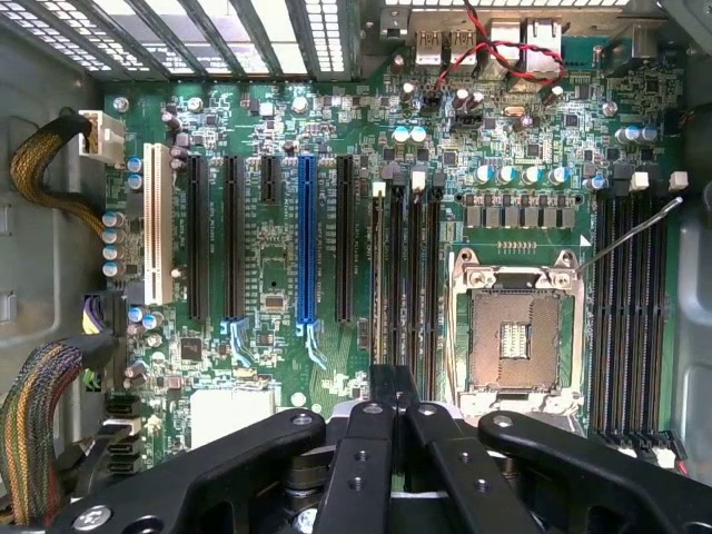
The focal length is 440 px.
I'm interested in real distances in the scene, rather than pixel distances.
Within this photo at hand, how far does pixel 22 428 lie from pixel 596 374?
0.271 meters

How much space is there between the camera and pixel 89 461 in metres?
0.230

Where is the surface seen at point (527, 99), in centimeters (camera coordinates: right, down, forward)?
(9.5, -9.5, 24.0)

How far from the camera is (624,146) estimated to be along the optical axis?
24.0cm

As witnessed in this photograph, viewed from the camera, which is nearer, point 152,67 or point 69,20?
point 69,20

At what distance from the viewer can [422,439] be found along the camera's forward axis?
0.328ft

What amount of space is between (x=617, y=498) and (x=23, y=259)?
0.237 metres

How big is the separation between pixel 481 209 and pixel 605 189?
6.7 cm

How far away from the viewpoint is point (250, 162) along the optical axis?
9.60 inches

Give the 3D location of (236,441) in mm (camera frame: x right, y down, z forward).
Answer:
(-27, 38, 98)

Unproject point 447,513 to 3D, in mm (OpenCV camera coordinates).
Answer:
(17, 43, 78)

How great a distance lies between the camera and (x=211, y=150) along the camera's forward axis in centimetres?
24.4

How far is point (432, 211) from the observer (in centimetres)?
23.7

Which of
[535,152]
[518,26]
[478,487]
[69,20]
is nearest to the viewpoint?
[478,487]

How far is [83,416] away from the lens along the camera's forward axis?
24.2cm

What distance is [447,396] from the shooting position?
245 mm

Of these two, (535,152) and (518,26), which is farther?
(535,152)

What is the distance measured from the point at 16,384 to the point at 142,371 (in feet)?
0.271

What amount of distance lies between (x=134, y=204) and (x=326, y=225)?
107 mm

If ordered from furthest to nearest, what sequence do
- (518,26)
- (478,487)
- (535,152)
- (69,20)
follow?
(535,152), (518,26), (69,20), (478,487)

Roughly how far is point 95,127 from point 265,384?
0.530 feet

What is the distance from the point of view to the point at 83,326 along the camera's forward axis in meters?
0.216
